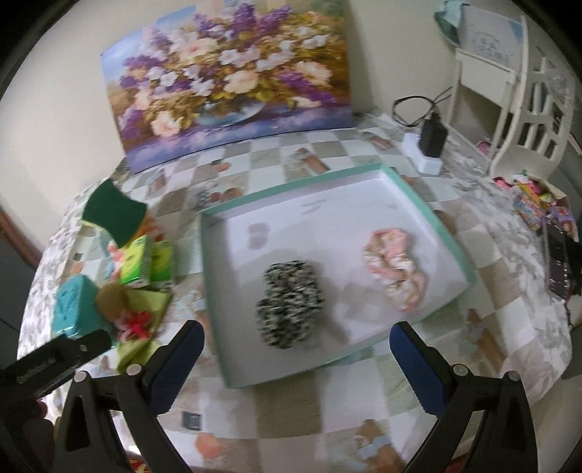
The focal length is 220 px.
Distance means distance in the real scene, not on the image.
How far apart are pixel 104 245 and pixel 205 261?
197mm

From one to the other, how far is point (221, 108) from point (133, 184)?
0.283 metres

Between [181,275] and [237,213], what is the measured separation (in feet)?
0.385

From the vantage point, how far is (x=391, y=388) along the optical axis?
0.173 metres

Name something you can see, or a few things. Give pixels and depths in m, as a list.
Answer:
- bowl (233, 113): 0.410 m
- white socket block (429, 165): 0.332 m

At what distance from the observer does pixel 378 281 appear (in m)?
0.236

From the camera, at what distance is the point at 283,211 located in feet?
1.003

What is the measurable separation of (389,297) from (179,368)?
0.658 ft

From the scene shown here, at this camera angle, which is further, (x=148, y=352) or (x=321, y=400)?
(x=148, y=352)

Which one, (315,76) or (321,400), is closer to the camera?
(321,400)

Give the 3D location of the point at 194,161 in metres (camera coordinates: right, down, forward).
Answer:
(-0.224, -0.214, 0.431)

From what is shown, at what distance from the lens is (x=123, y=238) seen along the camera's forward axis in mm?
232

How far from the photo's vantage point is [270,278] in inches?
8.86

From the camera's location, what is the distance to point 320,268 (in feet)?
0.826

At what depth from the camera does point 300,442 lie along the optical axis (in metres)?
0.150

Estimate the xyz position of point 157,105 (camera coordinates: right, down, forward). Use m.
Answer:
(-0.320, -0.352, 0.357)

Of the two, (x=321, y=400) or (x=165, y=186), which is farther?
(x=165, y=186)

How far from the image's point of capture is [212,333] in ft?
0.635
